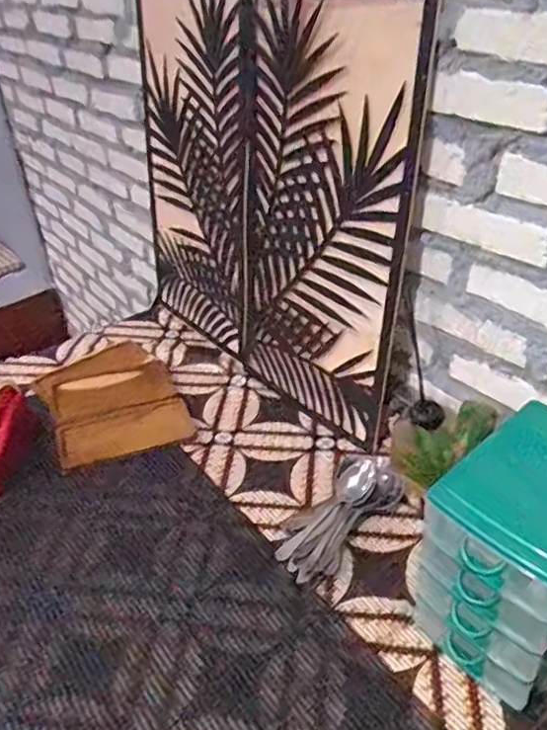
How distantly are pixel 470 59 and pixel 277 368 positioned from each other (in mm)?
561

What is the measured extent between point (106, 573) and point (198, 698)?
0.685 ft

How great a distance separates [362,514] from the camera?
0.782 metres

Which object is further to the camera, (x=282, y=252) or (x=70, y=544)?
(x=282, y=252)

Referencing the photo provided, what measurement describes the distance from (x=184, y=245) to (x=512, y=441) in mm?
766

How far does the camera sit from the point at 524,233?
61.4 cm

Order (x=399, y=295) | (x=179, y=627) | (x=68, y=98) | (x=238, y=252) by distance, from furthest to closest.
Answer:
(x=68, y=98)
(x=238, y=252)
(x=399, y=295)
(x=179, y=627)

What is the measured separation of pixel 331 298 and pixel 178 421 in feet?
1.055

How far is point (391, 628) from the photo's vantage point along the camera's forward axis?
66.8 cm

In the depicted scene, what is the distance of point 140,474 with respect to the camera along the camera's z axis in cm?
88.8

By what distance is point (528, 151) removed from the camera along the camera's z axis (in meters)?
0.583

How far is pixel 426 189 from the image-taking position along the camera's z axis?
691 mm

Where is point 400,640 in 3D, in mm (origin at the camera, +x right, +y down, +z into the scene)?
(138, 300, 655)

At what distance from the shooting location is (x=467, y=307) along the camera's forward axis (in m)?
0.728

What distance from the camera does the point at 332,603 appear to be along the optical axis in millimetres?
698

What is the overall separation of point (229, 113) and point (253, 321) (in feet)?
1.132

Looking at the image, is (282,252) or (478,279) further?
(282,252)

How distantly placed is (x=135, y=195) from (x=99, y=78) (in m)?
0.401

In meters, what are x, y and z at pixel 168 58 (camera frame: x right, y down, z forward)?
(-0.178, -0.517, 0.991)

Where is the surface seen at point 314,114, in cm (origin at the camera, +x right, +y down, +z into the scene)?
(5.4, -33.1, 77.2)

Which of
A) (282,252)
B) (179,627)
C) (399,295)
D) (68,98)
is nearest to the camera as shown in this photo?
(179,627)

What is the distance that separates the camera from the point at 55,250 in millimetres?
2287

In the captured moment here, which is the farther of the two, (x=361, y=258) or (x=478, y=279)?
(x=361, y=258)
